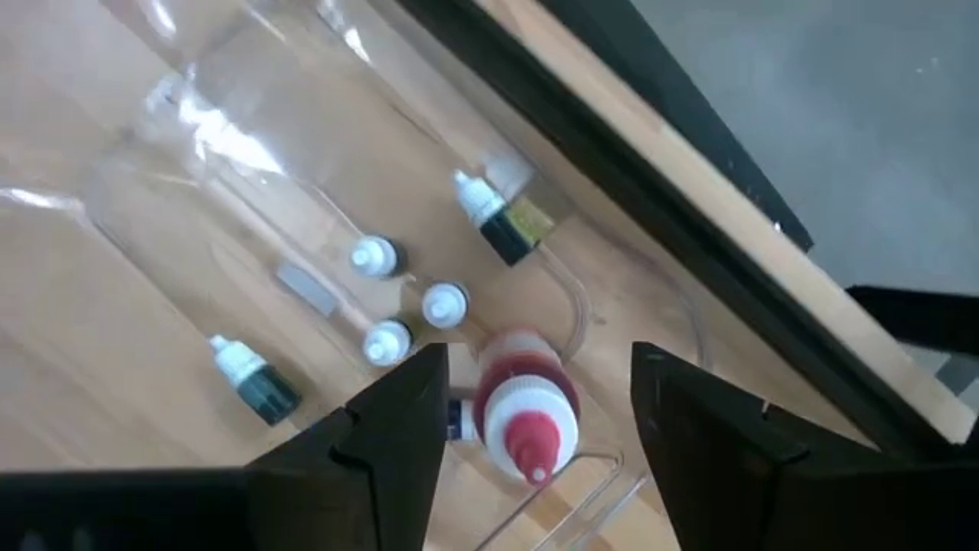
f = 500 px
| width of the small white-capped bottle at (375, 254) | 0.017 m |
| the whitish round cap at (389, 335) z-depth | 0.202 m |
